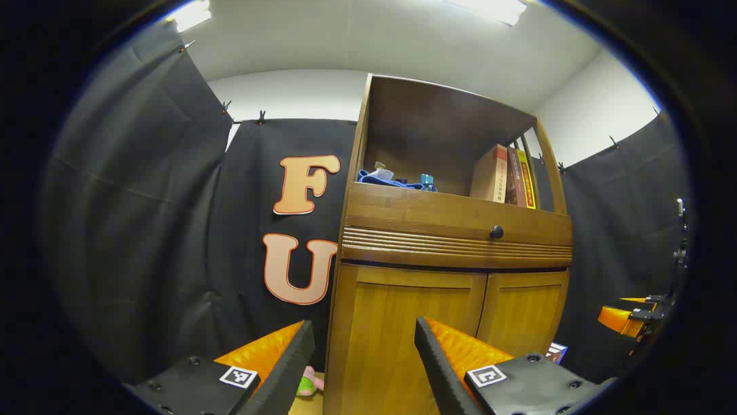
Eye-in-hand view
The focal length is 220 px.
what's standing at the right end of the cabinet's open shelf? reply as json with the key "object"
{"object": "books"}

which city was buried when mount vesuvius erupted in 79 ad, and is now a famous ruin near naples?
that was pompeii, which was buried under volcanic ash.

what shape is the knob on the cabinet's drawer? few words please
round

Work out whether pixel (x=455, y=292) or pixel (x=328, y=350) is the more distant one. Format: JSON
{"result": "pixel (x=455, y=292)"}

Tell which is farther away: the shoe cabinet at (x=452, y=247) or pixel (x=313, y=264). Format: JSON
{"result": "pixel (x=313, y=264)"}

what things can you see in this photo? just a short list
wooden cabinet, books, black curtains, two big letters, gripper fingers, ceiling lights

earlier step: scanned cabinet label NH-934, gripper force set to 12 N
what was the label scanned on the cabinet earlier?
the cabinet label scanned earlier was NH-934.

